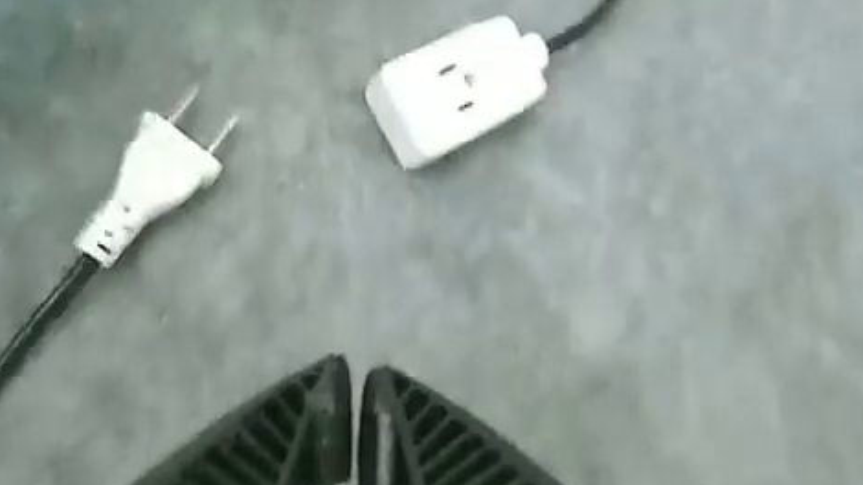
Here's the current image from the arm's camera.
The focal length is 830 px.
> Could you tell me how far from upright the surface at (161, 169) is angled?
82 deg
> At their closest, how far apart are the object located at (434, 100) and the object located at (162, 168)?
4 cm
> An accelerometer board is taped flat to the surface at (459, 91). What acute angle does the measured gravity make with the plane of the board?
77 deg
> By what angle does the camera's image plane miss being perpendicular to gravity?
25 deg
